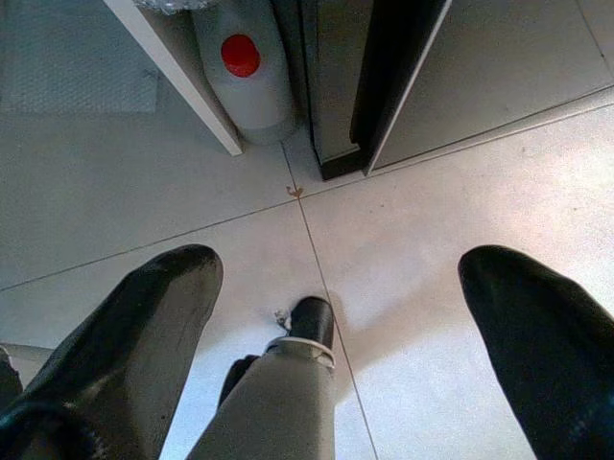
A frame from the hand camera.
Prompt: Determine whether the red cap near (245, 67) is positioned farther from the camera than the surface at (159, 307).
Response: Yes.

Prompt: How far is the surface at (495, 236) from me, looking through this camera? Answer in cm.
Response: 65.4 centimeters.

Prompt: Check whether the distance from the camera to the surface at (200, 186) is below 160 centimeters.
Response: Yes.

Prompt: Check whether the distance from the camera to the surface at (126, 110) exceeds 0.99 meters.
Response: No.

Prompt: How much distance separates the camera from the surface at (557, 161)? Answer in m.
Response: 0.663 meters.

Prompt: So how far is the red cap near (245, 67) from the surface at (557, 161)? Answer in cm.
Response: 54.2 centimeters.

